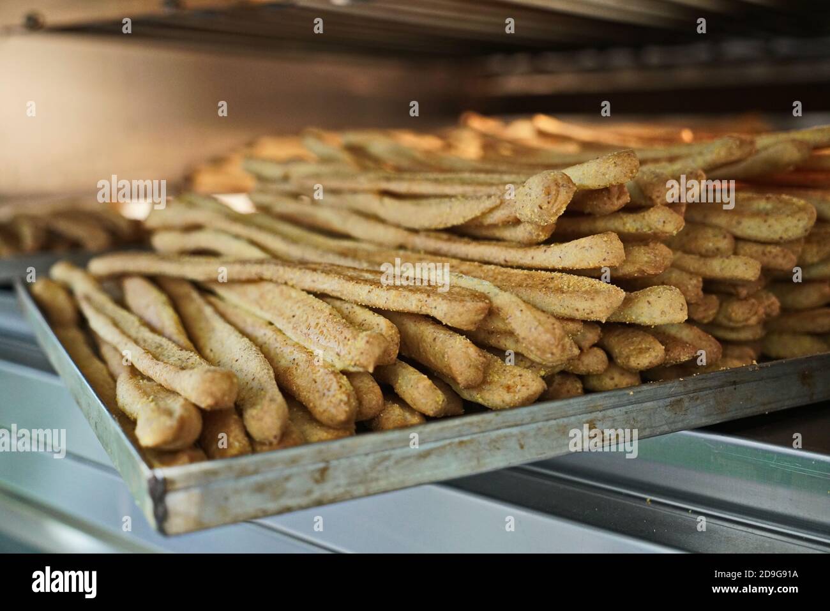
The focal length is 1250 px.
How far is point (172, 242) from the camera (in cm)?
77.7
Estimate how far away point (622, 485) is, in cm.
63.3
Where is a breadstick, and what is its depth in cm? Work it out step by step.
Position in the image: (308, 279)
Edge pixels: (96, 259), (487, 306)
Size in the image = sqrt((487 - 96)**2 + (306 - 259)**2) = 394 px
Physical size ~ 19.2 cm
Depth = focal length * physical size / size in the image = 1250 * 19.2 / 394 = 60.9 cm
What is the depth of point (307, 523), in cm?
69.1
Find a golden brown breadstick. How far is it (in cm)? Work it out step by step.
Position in the image: (505, 278)
Edge pixels: (249, 218), (617, 304)
Size in the image = sqrt((617 - 249)**2 + (304 - 218)**2) = 378 px
Physical size ~ 17.8 cm
Depth = focal length * physical size / size in the image = 1250 * 17.8 / 378 = 58.9 cm
